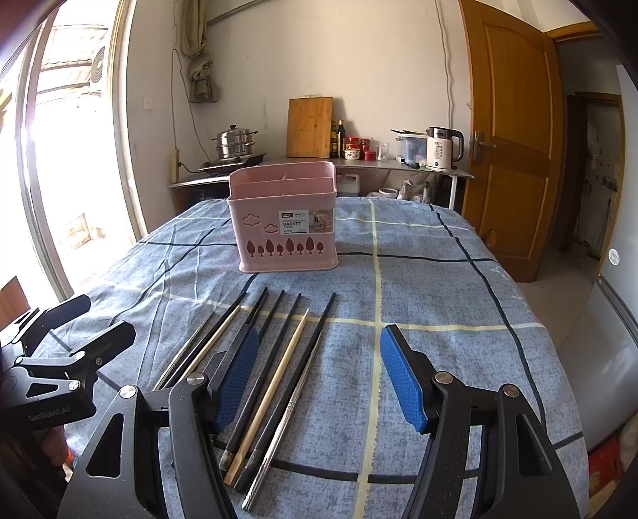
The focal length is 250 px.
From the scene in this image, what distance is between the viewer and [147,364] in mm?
196

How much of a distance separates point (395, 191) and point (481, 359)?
1520mm

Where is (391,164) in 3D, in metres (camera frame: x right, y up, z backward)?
(0.421, 0.588, -1.261)

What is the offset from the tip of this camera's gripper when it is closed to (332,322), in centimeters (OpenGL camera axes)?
(1.4, -2.0, -12.2)

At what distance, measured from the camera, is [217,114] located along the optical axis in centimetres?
149.0

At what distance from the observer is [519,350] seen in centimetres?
18.0

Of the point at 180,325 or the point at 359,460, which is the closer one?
the point at 359,460

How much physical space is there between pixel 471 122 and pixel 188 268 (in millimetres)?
1486

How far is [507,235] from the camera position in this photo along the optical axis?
1.25 m

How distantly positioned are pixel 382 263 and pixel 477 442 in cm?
26.9

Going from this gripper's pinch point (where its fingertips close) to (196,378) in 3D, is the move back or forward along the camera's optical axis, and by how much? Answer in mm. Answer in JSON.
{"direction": "back", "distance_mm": 57}

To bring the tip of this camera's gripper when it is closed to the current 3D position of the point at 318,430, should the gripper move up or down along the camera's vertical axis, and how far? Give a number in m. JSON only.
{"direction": "down", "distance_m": 0.082}

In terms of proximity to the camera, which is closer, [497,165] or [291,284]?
[291,284]

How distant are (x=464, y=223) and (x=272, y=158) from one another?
1480 millimetres

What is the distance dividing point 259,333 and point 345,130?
62.34 inches

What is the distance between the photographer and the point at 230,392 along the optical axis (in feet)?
0.25

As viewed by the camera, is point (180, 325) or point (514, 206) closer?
point (180, 325)

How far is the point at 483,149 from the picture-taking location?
3.375 ft

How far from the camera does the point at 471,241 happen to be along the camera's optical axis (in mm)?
394

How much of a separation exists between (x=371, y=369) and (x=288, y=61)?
6.087 ft

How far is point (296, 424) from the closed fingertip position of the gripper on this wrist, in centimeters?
8.7

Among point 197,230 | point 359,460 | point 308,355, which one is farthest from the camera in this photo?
point 197,230

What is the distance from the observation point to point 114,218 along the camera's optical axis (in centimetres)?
120.7

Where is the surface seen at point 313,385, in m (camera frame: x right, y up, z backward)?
(-0.003, -0.097, -0.189)

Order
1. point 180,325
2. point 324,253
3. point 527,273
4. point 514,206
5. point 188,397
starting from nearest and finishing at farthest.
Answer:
point 188,397 → point 180,325 → point 324,253 → point 514,206 → point 527,273

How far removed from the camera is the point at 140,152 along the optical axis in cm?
104.1

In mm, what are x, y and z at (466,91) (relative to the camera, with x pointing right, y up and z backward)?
(1021, 1207, -1115)
